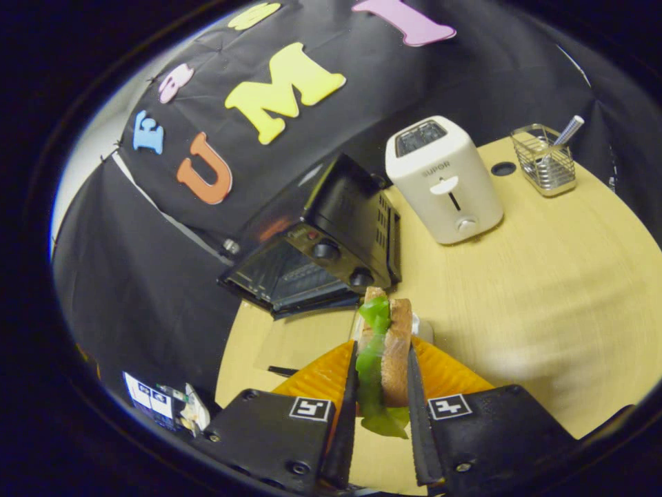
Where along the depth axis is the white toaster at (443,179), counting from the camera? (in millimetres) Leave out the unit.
214
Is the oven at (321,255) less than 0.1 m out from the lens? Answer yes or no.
no
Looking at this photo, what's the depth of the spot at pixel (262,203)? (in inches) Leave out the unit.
31.6
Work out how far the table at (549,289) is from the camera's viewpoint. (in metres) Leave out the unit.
0.146
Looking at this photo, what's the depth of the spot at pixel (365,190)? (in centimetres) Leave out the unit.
35.7
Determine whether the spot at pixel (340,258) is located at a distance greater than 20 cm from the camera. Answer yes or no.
yes
